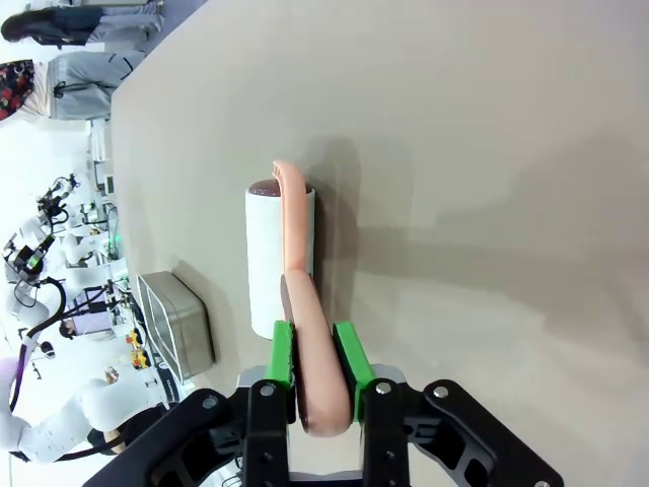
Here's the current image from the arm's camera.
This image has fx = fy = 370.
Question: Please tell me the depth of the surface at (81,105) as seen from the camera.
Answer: 50.5 inches from the camera.

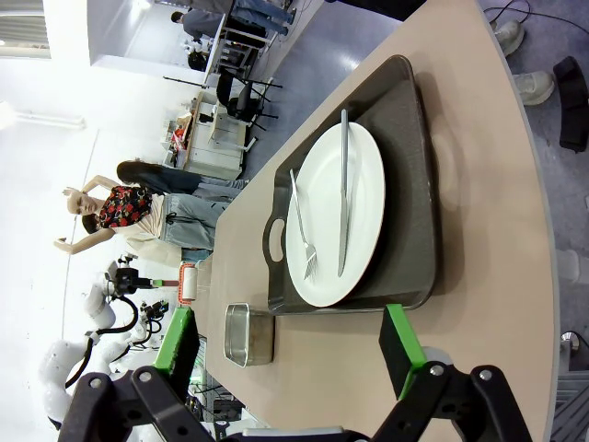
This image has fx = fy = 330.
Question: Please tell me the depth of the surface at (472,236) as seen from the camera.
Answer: 10.4 inches from the camera.

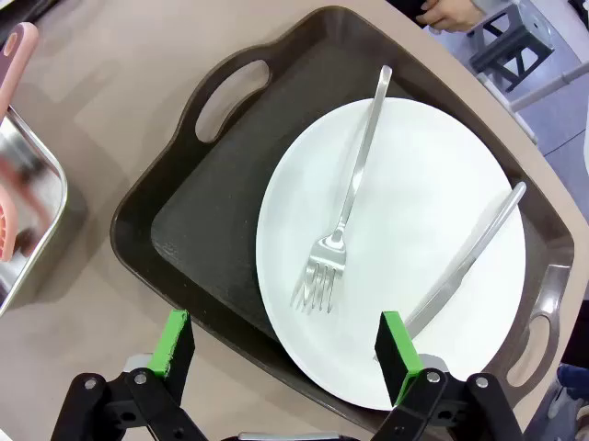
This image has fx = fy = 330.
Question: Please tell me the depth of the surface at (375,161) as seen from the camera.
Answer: 10.0 inches from the camera.

